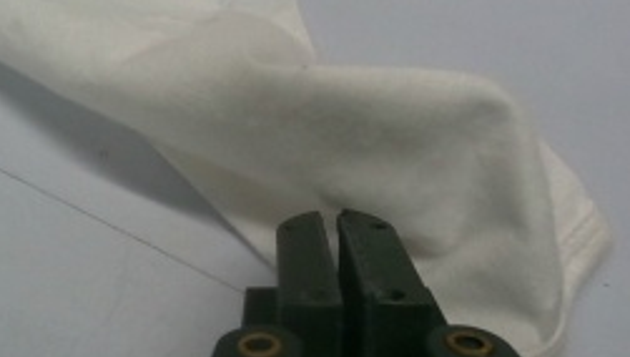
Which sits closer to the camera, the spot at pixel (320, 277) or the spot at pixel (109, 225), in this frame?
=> the spot at pixel (320, 277)
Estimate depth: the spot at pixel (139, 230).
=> 11.4 cm
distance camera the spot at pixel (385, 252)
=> 8.3 cm
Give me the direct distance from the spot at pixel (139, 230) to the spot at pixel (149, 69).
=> 3.7 cm
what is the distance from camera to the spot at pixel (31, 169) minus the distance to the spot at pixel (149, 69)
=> 2.5 cm
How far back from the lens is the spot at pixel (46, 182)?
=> 11.6 cm
